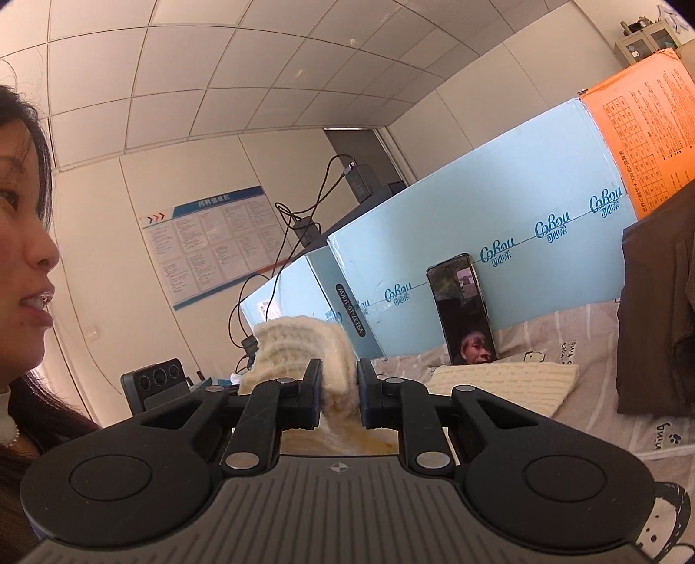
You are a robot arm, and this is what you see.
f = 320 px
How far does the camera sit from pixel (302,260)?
25.3 in
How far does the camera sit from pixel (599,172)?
11.3 in
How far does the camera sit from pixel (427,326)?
19.7 in
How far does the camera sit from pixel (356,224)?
20.6 in
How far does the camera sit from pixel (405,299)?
20.0 in
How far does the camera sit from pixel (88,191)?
74.2 in
